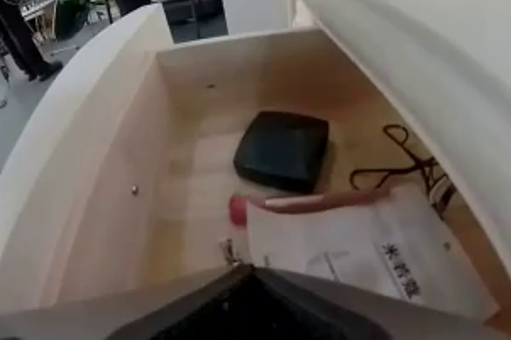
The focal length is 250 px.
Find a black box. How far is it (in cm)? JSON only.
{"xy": [280, 151], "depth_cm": 19.4}
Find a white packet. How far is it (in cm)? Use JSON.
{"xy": [384, 259], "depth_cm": 14.1}
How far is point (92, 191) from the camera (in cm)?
11.5
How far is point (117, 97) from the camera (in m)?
0.151
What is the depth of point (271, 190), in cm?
18.9
